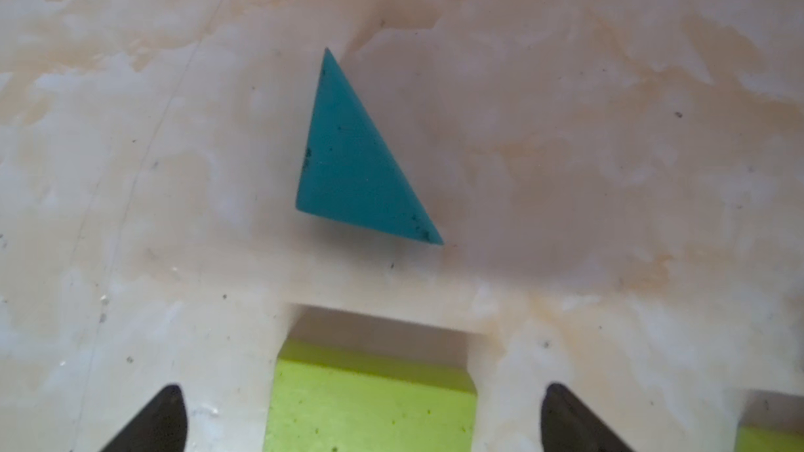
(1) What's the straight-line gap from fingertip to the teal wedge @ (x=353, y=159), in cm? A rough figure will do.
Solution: 6 cm
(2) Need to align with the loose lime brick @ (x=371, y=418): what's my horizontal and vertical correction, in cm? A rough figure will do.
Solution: right 0 cm, down 3 cm
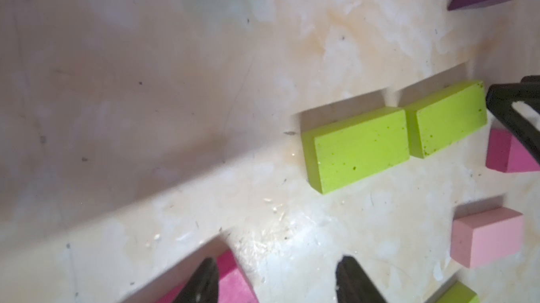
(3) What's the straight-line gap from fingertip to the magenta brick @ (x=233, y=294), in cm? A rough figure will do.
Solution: 4 cm
